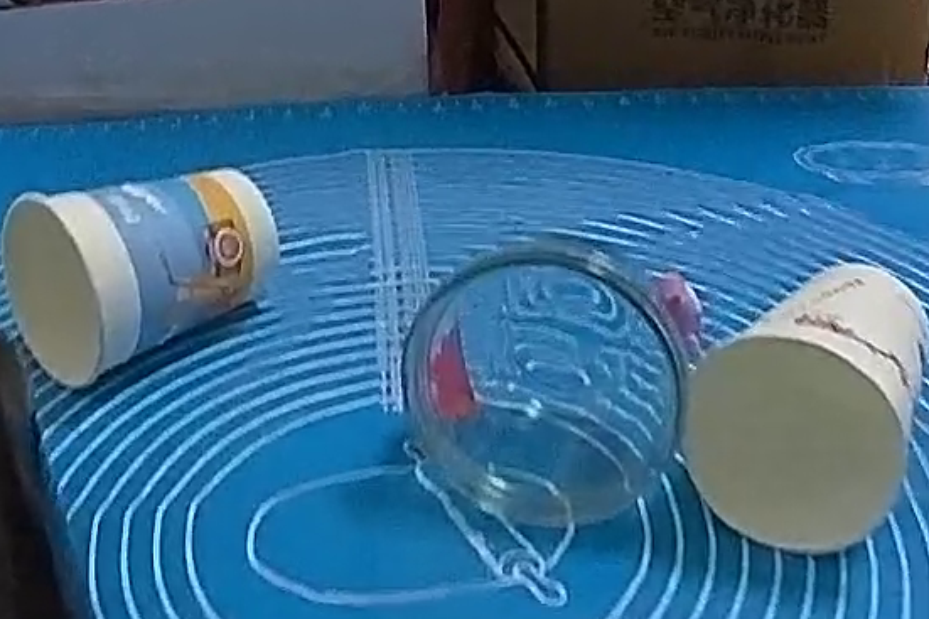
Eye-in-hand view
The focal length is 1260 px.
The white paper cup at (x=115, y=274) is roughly 5.9 centimeters across.
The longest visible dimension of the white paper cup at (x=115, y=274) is 10.0 centimeters.
